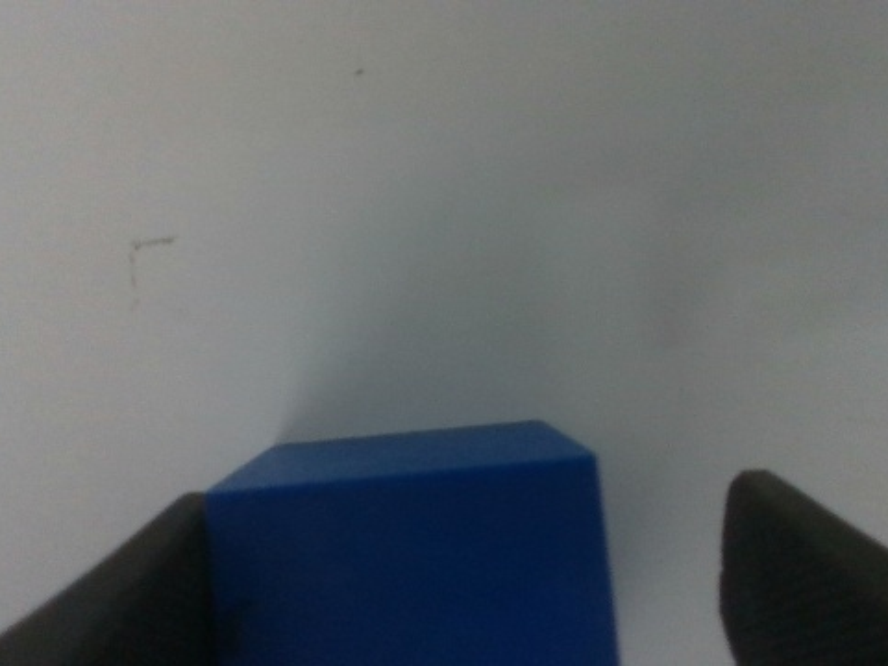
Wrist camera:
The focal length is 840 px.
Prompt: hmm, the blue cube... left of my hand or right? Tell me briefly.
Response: Left, as far as I can tell.

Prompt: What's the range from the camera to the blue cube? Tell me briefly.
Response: 110 millimetres.

